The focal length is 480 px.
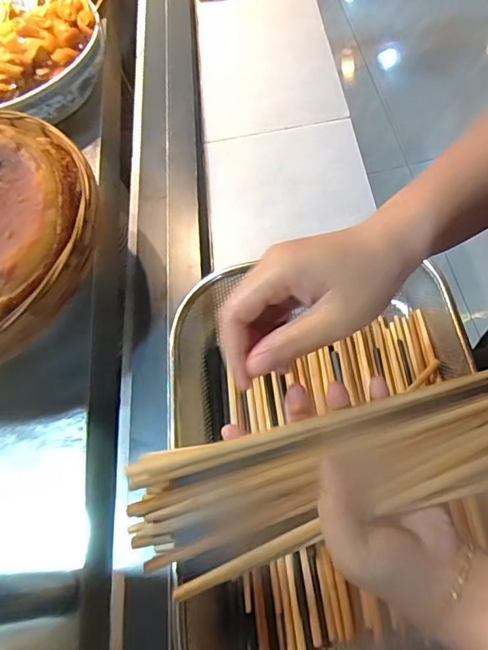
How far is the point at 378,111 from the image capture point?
1.713 m

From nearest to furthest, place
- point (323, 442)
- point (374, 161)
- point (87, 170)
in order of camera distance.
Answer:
point (323, 442) → point (87, 170) → point (374, 161)

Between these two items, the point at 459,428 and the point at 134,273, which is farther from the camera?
the point at 134,273

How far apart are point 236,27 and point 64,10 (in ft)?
0.843

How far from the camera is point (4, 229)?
0.482 m

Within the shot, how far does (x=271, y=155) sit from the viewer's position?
64.3 centimetres

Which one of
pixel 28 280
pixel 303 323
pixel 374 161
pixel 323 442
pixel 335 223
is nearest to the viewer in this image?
pixel 303 323

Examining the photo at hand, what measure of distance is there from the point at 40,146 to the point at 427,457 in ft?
1.604

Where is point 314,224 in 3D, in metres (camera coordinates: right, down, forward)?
(0.094, -0.132, 0.605)

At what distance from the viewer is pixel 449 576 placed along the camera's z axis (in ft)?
0.964

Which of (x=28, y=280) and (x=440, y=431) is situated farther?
(x=28, y=280)

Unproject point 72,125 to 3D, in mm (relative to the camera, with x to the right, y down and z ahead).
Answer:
(-248, -305, 753)

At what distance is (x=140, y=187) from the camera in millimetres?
649

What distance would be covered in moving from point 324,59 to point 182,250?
15.09 inches

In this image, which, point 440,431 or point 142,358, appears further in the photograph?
point 142,358

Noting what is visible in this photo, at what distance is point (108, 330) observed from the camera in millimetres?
574

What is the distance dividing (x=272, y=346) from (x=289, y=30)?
0.685 meters

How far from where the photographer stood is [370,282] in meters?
0.272

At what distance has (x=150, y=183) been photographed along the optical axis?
0.649m

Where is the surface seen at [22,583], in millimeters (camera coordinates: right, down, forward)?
(-162, 194, 438)

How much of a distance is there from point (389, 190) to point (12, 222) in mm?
1365

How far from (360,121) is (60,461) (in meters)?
1.597

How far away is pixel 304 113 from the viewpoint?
66.6 cm
